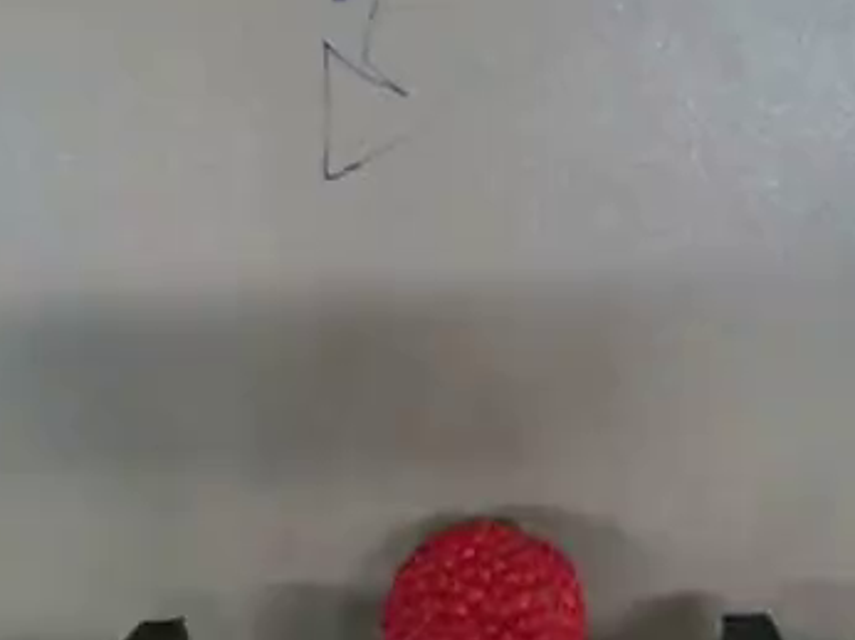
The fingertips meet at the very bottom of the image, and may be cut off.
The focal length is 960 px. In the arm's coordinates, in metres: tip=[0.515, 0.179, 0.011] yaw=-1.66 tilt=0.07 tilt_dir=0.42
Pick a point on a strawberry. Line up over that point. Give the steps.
Strawberry: at (485, 623)
Going straight down, the gripper lands at: (464, 628)
Gap right in the picture ≈ 0.004 m
Gap up in the picture ≈ 0.006 m
Picture right, in the arm's axes = (cos(yaw), sin(yaw)) = (cos(-1.66), sin(-1.66)) = (-0.089, -0.996)
Picture up, in the arm's axes = (-sin(yaw), cos(yaw)) = (0.996, -0.089)
Move = gap right · picture right + gap up · picture up = 0.004 · (-0.089, -0.996) + 0.006 · (0.996, -0.089) = (0.006, -0.005) m
Goal = tip + move = (0.515, 0.179) + (0.006, -0.005) = (0.521, 0.174) m
Length of the move = √(0.006² + (-0.005)²) = 0.008 m
Lined up already (within 0.02 m)? 0.008 < 0.02, so yes
